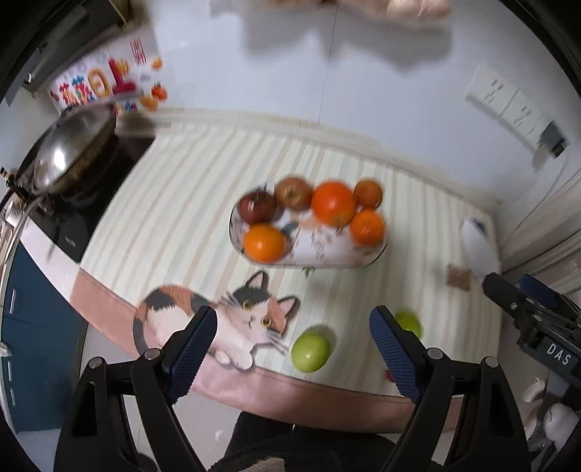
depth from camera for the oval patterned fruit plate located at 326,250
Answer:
The oval patterned fruit plate located at 326,250 appears at a camera distance of 37.1 centimeters.
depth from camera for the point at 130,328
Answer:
The point at 130,328 appears at a camera distance of 30.3 centimeters.
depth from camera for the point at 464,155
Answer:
The point at 464,155 appears at a camera distance of 36.0 centimeters.
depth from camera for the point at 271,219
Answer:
The point at 271,219 appears at a camera distance of 38.9 centimeters.
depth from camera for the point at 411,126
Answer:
The point at 411,126 appears at a camera distance of 36.2 centimeters.
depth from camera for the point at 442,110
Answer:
The point at 442,110 appears at a camera distance of 29.7 centimeters.
